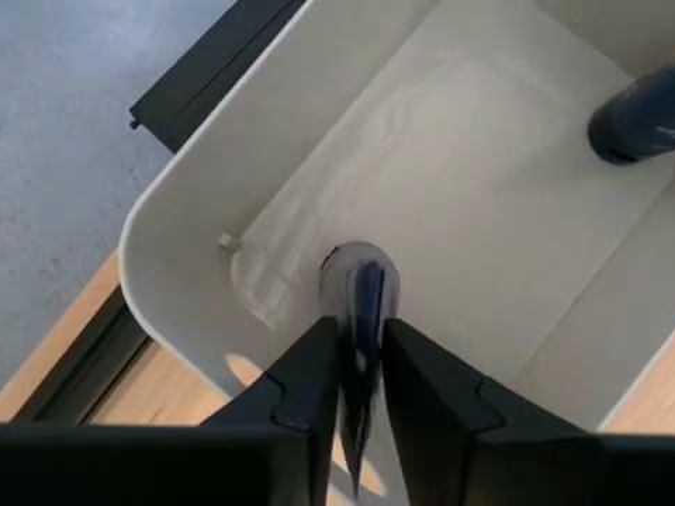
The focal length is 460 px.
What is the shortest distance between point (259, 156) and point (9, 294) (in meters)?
1.12

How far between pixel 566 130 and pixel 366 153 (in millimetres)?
84

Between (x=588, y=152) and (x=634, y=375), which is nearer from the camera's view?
(x=634, y=375)

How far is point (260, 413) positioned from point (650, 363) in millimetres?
124

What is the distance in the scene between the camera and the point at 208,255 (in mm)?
161

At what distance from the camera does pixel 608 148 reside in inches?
7.37

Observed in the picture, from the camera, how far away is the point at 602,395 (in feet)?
0.46

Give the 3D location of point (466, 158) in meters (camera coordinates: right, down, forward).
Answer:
(0.053, -0.040, 0.193)

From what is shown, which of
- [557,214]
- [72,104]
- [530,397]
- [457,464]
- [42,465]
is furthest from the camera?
[72,104]

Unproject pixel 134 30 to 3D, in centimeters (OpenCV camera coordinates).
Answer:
(-48.1, -52.6, 105.0)

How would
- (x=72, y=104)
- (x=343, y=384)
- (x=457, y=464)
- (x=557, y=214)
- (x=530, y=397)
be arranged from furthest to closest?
(x=72, y=104) > (x=557, y=214) > (x=530, y=397) > (x=343, y=384) > (x=457, y=464)

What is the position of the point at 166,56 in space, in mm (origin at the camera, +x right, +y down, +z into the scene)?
(-400, -459, 1045)

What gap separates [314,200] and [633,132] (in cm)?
12.1

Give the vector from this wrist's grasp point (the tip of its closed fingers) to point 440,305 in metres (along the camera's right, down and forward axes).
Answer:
(0.037, 0.001, 0.078)

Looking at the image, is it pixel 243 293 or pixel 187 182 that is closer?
pixel 187 182

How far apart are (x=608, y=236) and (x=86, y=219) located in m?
1.07

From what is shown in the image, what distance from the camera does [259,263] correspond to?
0.18 meters

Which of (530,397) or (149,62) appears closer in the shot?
(530,397)

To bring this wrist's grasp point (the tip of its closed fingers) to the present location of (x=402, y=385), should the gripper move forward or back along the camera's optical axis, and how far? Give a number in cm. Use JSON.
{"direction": "back", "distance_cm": 2.3}

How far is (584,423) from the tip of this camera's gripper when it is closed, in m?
0.08

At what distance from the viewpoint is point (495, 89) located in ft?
0.64

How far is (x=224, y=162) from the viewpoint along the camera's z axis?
12.8 cm

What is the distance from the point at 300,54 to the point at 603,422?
0.13 meters

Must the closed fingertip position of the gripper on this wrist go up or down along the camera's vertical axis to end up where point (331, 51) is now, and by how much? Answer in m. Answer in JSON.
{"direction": "up", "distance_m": 0.082}

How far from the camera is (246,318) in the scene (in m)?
0.18

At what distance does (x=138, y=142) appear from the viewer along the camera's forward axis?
1025 millimetres

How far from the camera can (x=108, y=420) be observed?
18.5 centimetres
